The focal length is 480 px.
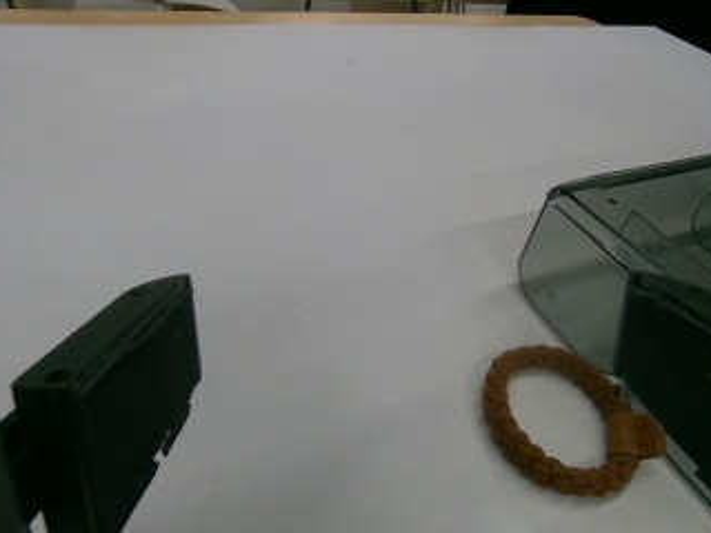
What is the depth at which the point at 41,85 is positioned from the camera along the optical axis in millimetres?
277

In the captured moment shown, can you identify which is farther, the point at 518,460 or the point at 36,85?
the point at 36,85

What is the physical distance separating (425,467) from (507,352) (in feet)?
0.173

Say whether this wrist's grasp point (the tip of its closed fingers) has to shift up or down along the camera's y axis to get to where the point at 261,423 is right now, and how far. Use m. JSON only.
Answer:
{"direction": "down", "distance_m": 0.041}

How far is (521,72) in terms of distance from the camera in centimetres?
39.6

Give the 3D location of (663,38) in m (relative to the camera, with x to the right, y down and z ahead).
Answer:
(0.343, -0.254, 0.533)

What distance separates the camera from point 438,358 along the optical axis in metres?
0.176

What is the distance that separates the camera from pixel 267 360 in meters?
0.166

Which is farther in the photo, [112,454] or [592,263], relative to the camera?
[592,263]

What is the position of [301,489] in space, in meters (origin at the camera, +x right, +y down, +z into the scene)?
(-0.015, 0.063, 0.137)

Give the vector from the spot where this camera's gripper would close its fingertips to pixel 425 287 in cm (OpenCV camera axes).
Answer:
(1.9, 0.1, 8.8)

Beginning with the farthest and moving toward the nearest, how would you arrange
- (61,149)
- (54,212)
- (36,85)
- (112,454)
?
1. (36,85)
2. (61,149)
3. (54,212)
4. (112,454)

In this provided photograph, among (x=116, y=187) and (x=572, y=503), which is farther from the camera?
(x=116, y=187)

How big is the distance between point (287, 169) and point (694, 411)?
212mm

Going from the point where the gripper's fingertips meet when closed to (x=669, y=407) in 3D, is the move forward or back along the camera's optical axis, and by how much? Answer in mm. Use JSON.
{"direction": "back", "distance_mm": 42}

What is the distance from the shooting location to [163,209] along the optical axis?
0.214 meters

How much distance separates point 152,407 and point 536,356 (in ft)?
0.459

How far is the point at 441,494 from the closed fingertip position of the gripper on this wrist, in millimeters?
67

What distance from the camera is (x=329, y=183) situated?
24.6 cm

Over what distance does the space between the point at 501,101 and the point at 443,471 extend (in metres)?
0.284

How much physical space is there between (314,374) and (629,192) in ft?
0.499

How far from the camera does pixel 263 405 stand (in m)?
0.153

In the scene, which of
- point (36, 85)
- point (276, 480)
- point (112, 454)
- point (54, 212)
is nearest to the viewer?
point (112, 454)

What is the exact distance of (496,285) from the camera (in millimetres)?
209

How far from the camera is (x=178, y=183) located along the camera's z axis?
0.229 meters

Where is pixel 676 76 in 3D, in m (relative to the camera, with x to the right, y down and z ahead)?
(0.299, -0.177, 0.446)

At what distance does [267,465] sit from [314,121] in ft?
0.684
